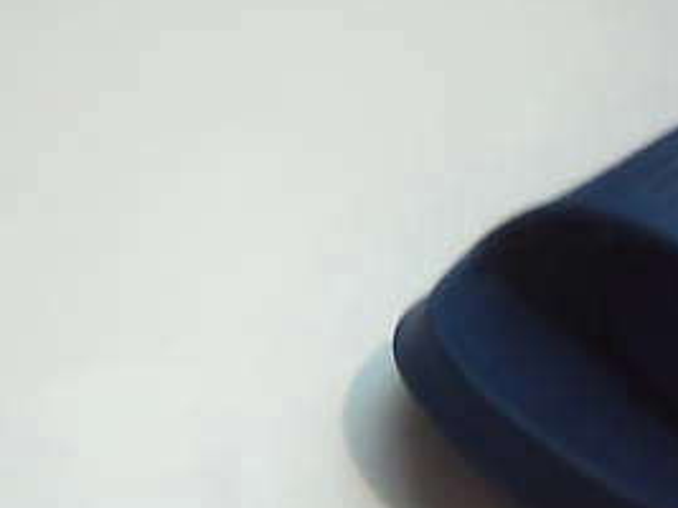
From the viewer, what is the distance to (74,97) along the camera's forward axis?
1.184 ft

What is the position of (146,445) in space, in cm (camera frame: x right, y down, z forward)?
(-4.3, 4.3, 25.6)

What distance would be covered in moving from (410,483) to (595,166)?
14.6 centimetres

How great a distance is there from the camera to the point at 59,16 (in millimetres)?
399

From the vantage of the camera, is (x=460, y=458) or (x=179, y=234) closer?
(x=460, y=458)

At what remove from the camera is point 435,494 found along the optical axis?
0.844 ft

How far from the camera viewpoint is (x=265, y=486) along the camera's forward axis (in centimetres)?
25.2

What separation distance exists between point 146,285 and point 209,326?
2.2cm

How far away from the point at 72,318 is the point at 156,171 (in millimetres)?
67

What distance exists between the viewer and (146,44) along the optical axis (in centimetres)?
39.1

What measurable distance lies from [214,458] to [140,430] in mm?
18

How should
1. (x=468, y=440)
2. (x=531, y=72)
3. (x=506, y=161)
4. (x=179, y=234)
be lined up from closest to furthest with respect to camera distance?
(x=468, y=440) → (x=179, y=234) → (x=506, y=161) → (x=531, y=72)

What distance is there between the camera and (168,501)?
0.804 feet

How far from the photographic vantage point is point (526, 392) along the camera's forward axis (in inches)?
9.59

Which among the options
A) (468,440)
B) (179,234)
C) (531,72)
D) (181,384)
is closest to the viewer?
(468,440)

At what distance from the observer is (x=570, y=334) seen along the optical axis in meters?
0.272

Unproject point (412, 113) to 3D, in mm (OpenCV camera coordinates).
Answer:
(24, -46, 377)

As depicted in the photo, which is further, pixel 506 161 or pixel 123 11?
pixel 123 11

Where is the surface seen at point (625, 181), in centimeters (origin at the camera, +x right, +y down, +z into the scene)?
(6.5, -1.7, 27.2)

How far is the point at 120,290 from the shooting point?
293mm

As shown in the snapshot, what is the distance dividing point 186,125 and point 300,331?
0.312 ft

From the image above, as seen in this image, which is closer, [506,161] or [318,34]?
[506,161]

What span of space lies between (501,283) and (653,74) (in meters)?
0.173
